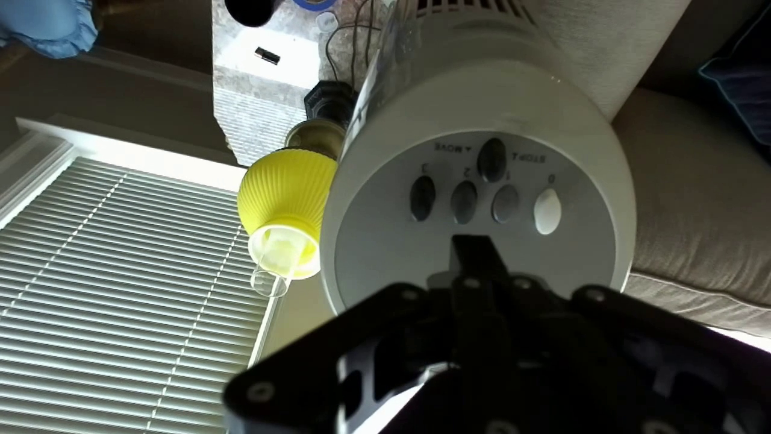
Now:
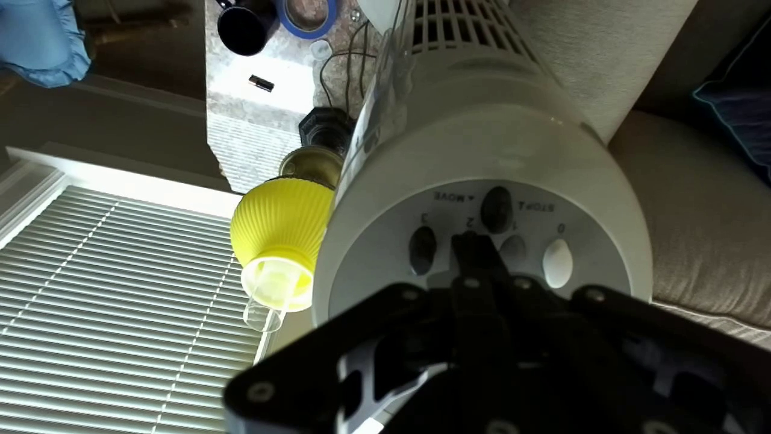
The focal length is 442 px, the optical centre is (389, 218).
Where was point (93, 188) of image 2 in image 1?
[101, 159]
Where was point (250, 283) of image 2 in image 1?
[257, 251]
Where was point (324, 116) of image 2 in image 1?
[330, 90]
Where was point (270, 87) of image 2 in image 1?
[276, 59]
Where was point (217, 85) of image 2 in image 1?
[224, 58]
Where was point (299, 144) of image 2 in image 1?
[304, 117]
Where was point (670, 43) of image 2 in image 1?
[677, 18]
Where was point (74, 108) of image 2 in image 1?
[82, 80]
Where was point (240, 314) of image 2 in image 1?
[246, 284]
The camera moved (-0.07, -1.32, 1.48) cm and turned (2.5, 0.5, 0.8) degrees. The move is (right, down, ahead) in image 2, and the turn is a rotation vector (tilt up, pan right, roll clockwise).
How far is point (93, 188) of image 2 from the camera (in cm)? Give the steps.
Match in image 1: (101, 159)
Lens distortion: small
With the camera's turn undone = (101, 159) rotated by (-2.5, -0.5, -0.8) degrees = (96, 182)
Disparity in y = 182 - 188 = -6 px, too small to triangulate
Depth: about 111.7 cm
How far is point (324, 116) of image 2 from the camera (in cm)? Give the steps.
Match in image 1: (330, 90)
Lens distortion: small
With the camera's turn undone = (330, 90) rotated by (-2.5, -0.5, -0.8) degrees = (325, 111)
Disparity in y = 111 - 116 = -5 px, too small to triangulate
Depth: about 92.0 cm
